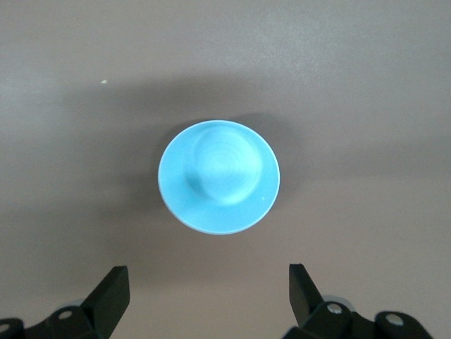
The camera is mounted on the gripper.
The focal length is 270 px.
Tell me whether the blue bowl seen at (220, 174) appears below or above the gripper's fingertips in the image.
above
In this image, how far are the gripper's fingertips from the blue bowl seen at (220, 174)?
about 16.1 cm
